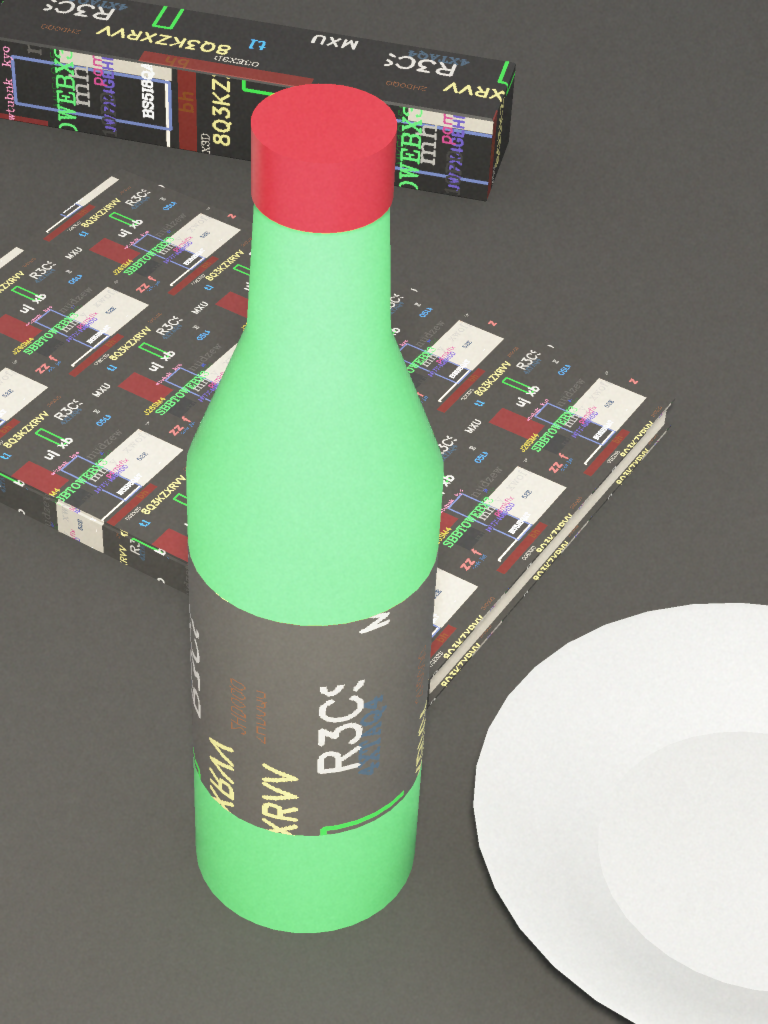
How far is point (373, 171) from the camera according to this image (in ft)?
1.499

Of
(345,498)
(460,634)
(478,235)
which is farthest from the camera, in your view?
(478,235)

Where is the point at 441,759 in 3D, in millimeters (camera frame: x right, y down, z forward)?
(16, 71, 642)

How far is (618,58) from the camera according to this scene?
931 millimetres

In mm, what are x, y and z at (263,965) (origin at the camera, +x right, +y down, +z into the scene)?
(-31, 118, 587)

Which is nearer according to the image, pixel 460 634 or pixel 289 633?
pixel 289 633

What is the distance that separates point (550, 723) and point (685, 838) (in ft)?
0.161

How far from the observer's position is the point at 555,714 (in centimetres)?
63.4

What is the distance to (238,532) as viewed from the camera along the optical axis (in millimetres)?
505

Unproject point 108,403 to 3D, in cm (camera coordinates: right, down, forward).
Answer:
(-9.0, -3.5, 73.3)

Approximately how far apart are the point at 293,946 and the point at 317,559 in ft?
0.447

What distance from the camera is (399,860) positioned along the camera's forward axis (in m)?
0.596

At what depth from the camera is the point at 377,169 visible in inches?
18.01

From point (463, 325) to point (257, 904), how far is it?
0.253 m

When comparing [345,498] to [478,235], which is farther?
[478,235]

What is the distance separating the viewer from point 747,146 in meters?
0.885

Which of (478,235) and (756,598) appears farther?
(478,235)

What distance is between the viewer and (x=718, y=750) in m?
0.643

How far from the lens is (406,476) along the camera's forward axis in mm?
506

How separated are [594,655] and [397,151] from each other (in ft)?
0.883

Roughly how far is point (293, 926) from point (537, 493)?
178 mm

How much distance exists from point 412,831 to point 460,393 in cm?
19.2

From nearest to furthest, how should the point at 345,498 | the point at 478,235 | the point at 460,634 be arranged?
the point at 345,498 → the point at 460,634 → the point at 478,235
